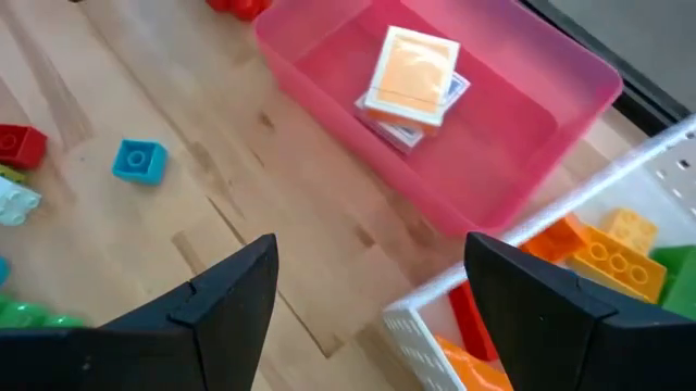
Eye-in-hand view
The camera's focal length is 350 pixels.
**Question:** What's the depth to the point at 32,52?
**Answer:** around 13.8 inches

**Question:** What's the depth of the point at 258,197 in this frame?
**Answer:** around 12.1 inches

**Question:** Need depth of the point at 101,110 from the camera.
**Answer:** around 13.1 inches

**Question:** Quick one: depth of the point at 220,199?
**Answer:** around 12.0 inches

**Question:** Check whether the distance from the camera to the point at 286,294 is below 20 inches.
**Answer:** yes

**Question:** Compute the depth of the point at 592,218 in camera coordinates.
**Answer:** around 12.0 inches

